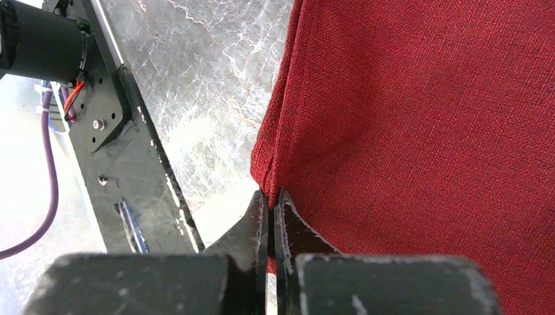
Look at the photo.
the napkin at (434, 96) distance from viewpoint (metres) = 0.139
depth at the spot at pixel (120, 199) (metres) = 0.287
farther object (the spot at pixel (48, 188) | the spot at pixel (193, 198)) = spot at pixel (48, 188)
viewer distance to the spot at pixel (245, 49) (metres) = 0.213
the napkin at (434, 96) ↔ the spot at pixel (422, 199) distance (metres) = 0.047
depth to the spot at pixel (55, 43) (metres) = 0.271
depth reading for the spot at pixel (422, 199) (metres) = 0.143
